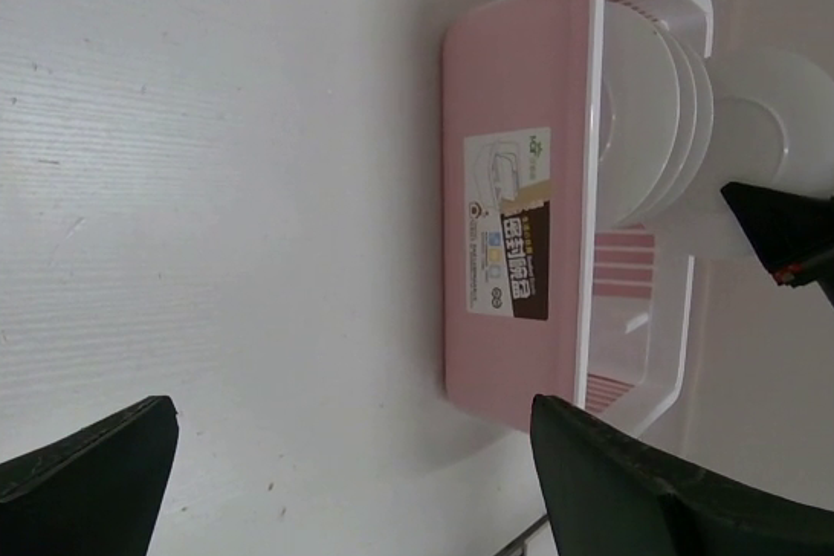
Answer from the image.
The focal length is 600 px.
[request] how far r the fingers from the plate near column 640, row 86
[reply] 15.7 inches
